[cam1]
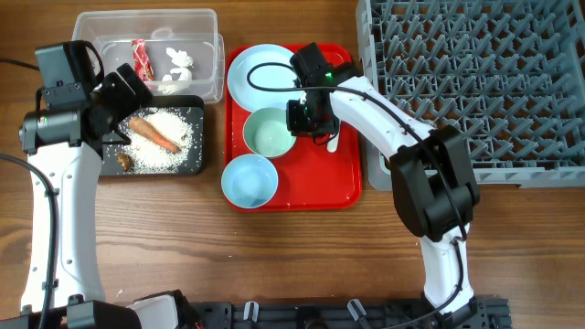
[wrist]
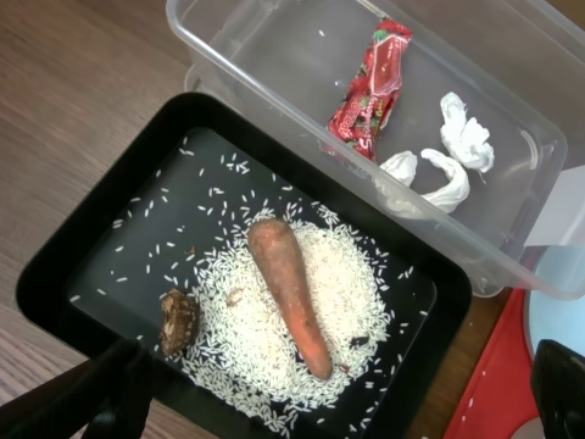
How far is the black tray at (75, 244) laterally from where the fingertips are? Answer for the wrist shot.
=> Looks like 187 millimetres left.
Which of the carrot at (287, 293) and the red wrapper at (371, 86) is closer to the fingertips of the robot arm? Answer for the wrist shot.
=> The answer is the carrot.
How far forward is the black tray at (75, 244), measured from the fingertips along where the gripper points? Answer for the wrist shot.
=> Around 168 millimetres to go.
